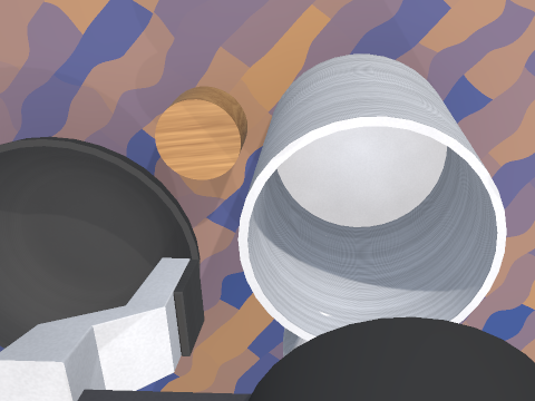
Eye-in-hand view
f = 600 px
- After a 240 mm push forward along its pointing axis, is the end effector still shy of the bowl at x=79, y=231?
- no
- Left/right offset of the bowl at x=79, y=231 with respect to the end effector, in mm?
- 148 mm to the left
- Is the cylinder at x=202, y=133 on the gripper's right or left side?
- left
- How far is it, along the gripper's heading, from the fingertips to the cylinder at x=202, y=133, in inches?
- around 3.9 in
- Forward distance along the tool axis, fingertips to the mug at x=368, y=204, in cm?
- around 12.1 cm
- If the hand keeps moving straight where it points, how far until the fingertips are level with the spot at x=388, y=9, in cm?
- around 12.7 cm
